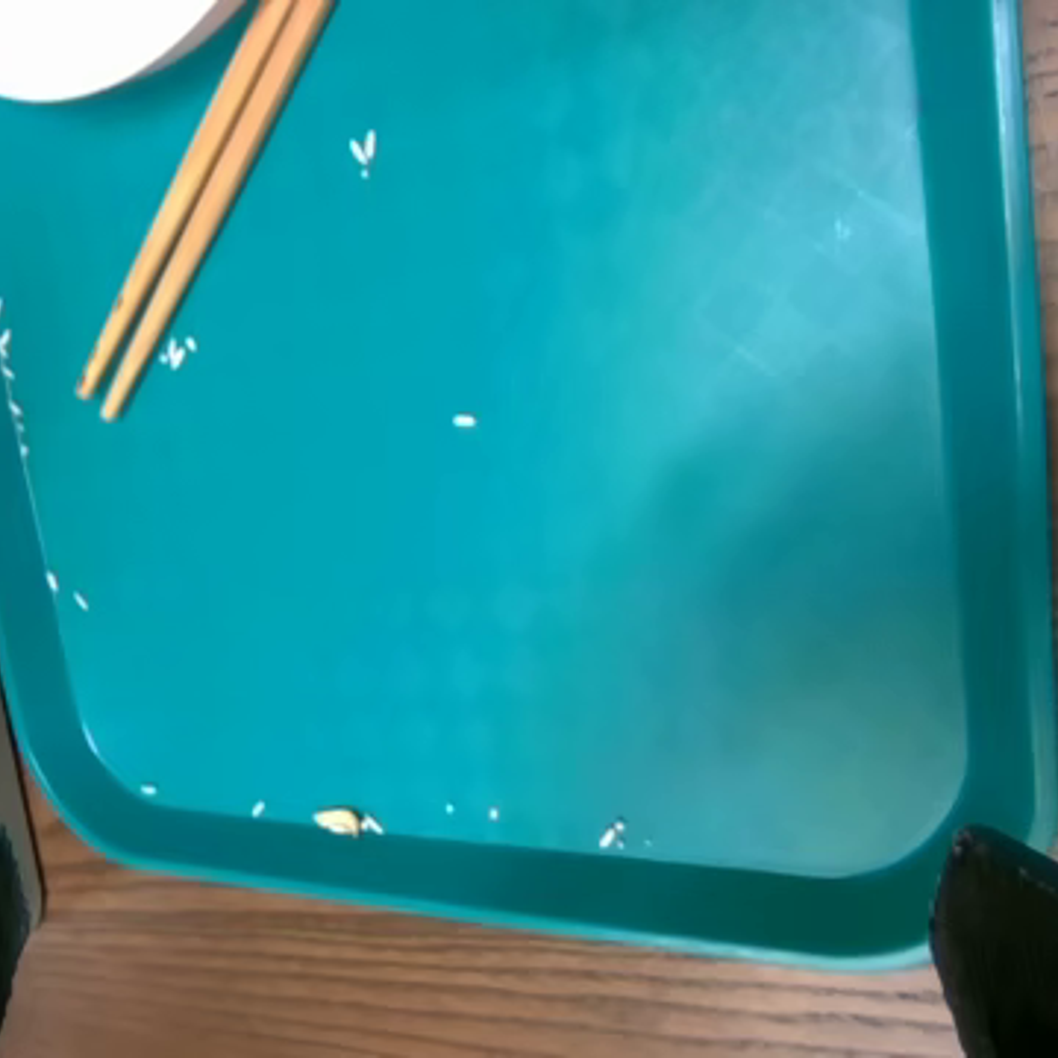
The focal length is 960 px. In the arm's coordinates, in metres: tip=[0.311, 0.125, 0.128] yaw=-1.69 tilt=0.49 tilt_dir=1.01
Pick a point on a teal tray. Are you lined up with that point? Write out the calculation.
Teal tray: pixel (648, 606)
Going straight down, the gripper lands at: (736, 561)
Error right in the image ≈ -0.020 m
Error up in the image ≈ -0.013 m
Image right, in the arm's axes = (cos(yaw), sin(yaw)) = (cos(-1.69), sin(-1.69)) = (-0.119, -0.993)
Image up, in the arm's axes = (-sin(yaw), cos(yaw)) = (0.993, -0.119)
Move = error right × image right + error up × image up = -0.020 × (-0.119, -0.993) + (-0.013) × (0.993, -0.119) = (-0.011, 0.021) m
New position = tip + move = (0.311, 0.125) + (-0.011, 0.021) = (0.300, 0.146) m
Distance to move = √((-0.011)² + 0.021²) = 0.024 m
Lined up (within 0.02 m)? 0.024 ≥ 0.02, so no
